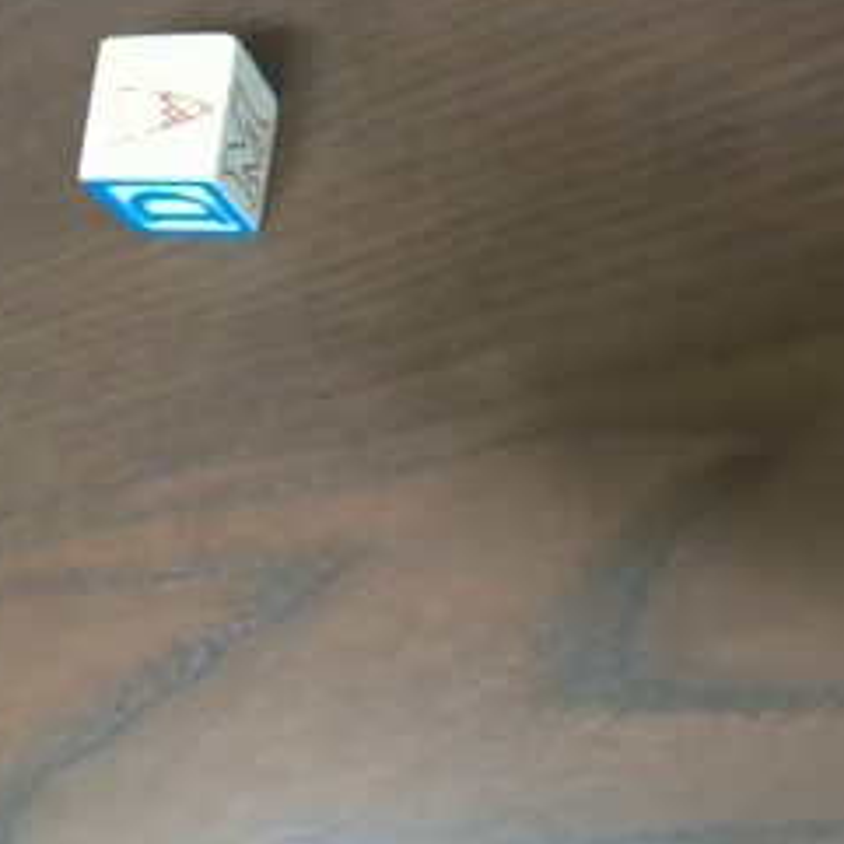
> What does the white block seen at x=180, y=141 measure across?
0.04 m
